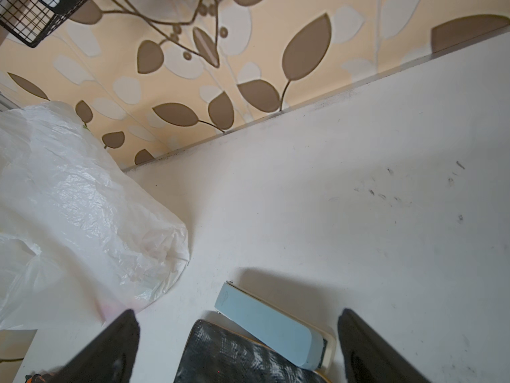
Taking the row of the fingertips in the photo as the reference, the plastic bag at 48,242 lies above it.
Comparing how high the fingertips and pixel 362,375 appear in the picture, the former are higher.
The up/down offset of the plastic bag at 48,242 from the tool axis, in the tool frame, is 0.121 m down.
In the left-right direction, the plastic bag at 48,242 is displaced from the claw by 0.274 m to the left.
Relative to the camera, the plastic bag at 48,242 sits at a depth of 0.329 m.
